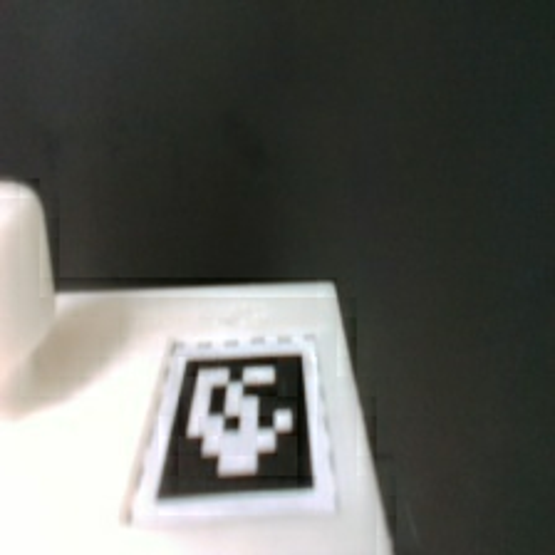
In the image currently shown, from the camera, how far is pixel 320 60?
127mm

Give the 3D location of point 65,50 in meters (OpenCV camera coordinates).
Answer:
(-0.068, -0.040, 0.124)

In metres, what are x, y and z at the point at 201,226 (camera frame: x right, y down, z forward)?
(-0.028, -0.009, 0.137)

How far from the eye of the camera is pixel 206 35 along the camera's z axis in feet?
0.408

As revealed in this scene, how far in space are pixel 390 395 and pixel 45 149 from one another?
13.2cm

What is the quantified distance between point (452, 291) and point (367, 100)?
0.052 meters

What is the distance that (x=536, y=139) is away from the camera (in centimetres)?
13.5

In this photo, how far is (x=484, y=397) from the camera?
0.155m

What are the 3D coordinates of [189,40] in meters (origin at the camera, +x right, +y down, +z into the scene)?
(-0.029, -0.041, 0.125)

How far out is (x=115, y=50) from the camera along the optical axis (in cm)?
12.5

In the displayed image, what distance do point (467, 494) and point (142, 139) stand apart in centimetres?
14.9

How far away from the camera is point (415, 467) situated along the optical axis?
0.160m

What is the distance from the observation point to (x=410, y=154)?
13.4 centimetres

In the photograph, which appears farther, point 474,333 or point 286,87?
point 474,333

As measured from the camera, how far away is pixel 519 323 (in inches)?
5.87

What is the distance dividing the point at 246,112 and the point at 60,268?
2.86 inches

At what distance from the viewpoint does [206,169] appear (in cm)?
13.3

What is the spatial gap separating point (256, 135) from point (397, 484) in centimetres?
9.9

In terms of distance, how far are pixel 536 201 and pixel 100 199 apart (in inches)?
6.00
